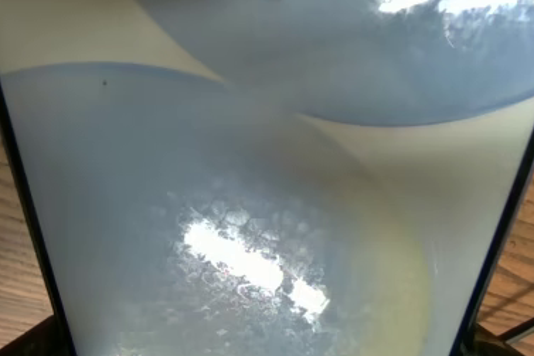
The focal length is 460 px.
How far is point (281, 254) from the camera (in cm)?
7.1
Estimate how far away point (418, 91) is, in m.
0.06
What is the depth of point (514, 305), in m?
0.18
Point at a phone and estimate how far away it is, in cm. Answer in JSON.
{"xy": [276, 94], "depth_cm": 5.8}
